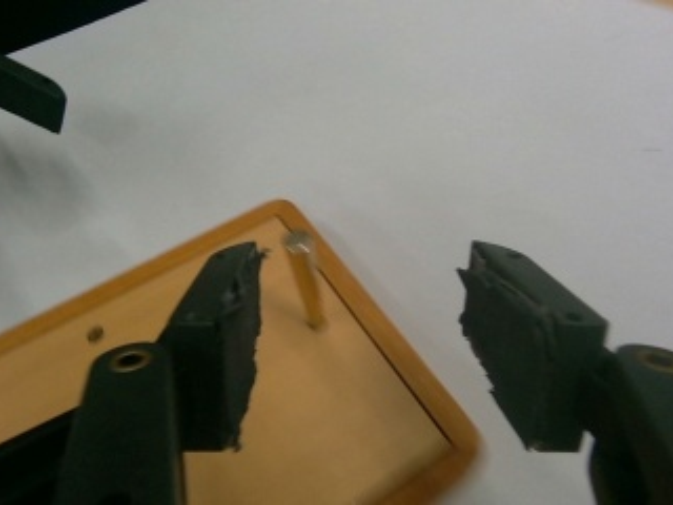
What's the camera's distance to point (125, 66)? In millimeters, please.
297 mm

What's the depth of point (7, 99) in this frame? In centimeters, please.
19.6 cm

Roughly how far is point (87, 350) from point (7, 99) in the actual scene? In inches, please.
4.8 in

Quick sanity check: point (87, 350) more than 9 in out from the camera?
no

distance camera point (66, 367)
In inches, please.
6.1 in

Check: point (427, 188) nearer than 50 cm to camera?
yes

